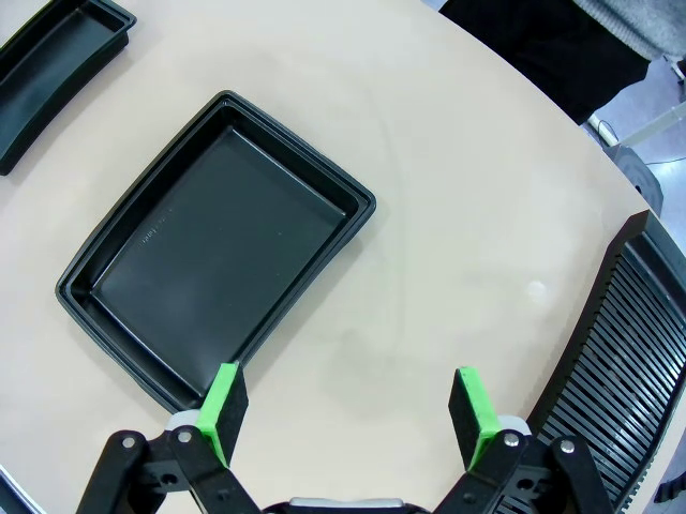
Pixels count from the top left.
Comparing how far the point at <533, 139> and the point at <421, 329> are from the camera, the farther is the point at <533, 139>.
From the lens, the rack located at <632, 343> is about 282 mm away.
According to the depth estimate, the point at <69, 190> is 251 mm from the camera.
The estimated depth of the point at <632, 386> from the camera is 276 mm.
